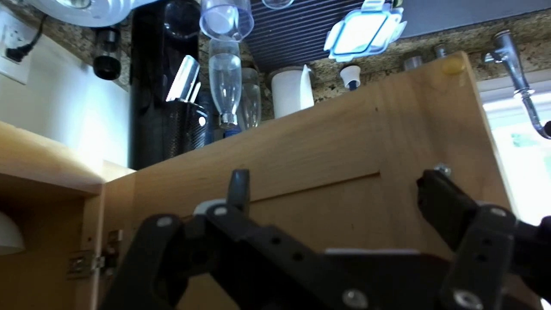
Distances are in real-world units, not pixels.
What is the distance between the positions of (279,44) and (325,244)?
31.95 inches

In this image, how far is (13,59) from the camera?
0.590 metres

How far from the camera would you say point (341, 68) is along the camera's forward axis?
111.3 cm

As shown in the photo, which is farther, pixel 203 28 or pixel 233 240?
pixel 203 28

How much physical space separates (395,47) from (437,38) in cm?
13.2

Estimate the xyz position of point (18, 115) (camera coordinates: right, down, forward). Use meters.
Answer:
(-0.484, -0.075, 0.590)

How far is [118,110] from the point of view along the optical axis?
34.49 inches

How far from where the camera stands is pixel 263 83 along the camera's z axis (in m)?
1.095

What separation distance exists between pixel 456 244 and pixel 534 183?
3.864 feet

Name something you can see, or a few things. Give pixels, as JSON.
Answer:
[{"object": "door", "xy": [327, 146]}]

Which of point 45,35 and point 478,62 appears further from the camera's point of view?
point 478,62

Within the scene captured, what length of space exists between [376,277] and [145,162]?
0.656 m

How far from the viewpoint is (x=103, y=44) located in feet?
2.514

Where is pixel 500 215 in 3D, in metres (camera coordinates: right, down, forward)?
(0.080, 0.021, 0.114)

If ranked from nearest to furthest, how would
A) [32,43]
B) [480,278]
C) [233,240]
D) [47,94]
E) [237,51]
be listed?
1. [480,278]
2. [233,240]
3. [32,43]
4. [47,94]
5. [237,51]

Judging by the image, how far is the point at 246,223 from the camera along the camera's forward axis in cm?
10.6

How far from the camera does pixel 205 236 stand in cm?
11.2

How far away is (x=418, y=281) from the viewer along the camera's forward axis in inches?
3.34
